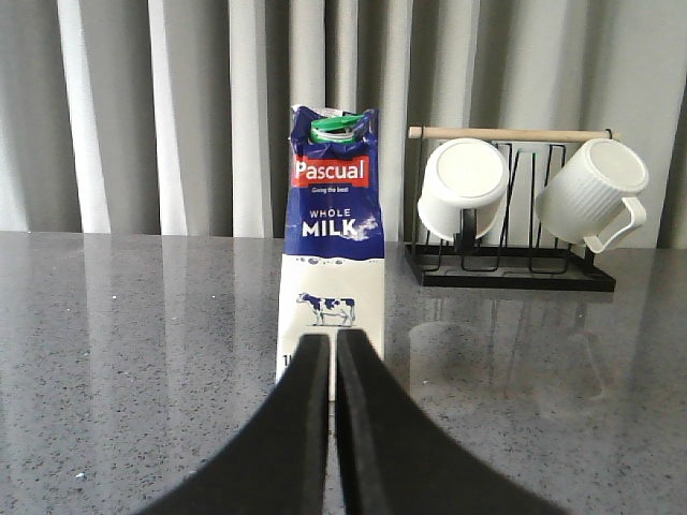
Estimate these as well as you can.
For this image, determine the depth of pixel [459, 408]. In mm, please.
372
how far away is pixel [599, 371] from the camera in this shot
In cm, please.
42.8
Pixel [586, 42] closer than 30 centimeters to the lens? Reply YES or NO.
NO
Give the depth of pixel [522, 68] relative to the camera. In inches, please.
27.3
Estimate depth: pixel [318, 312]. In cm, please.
34.9
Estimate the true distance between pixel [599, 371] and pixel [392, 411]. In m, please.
0.410
